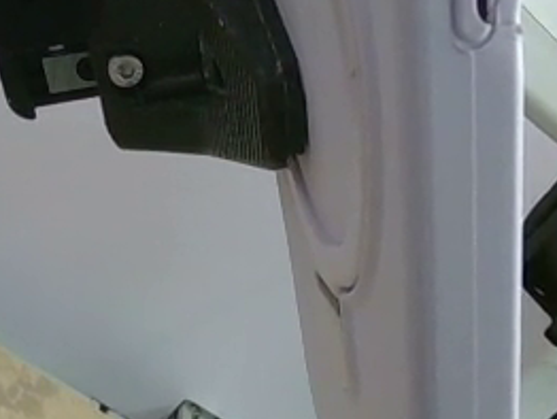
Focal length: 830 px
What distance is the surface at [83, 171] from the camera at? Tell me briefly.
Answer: I'd estimate 73.8 cm.
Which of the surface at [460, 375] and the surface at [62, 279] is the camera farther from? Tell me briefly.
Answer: The surface at [62, 279] lies farther out.
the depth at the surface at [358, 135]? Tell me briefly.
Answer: It's roughly 8.9 cm from the lens.
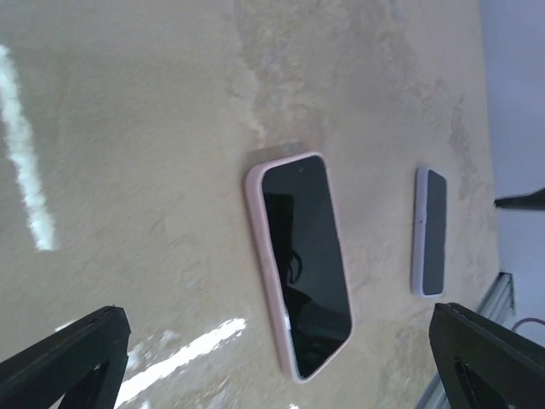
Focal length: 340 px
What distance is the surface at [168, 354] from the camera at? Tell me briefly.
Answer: I'd estimate 16.9 cm.
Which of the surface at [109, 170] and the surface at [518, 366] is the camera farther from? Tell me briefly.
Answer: The surface at [109, 170] lies farther out.
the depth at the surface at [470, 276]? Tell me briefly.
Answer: It's roughly 54.3 cm from the lens.
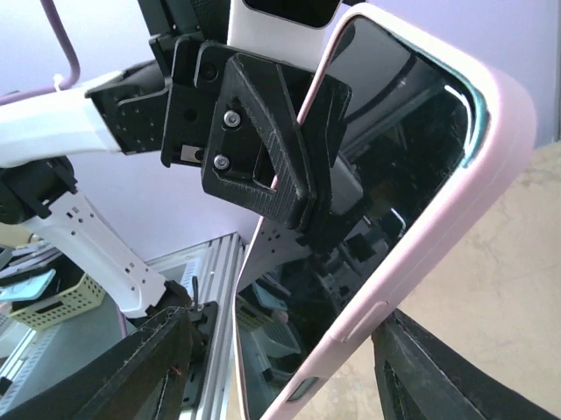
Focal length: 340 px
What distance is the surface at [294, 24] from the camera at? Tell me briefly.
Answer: I'd estimate 15.2 cm.
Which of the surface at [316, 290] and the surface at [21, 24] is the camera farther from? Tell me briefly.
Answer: The surface at [21, 24] lies farther out.
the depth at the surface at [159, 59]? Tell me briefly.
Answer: It's roughly 23.0 cm from the lens.
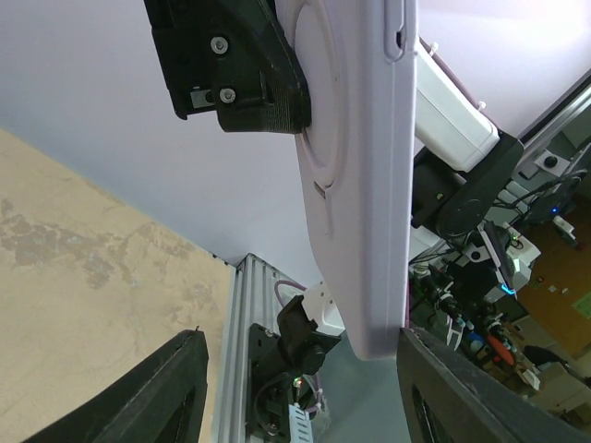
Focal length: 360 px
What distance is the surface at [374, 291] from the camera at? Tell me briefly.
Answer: I'd estimate 8.9 cm.
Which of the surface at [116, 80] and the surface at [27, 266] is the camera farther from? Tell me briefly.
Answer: The surface at [116, 80] lies farther out.
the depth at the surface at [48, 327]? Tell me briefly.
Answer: It's roughly 39.2 cm from the lens.
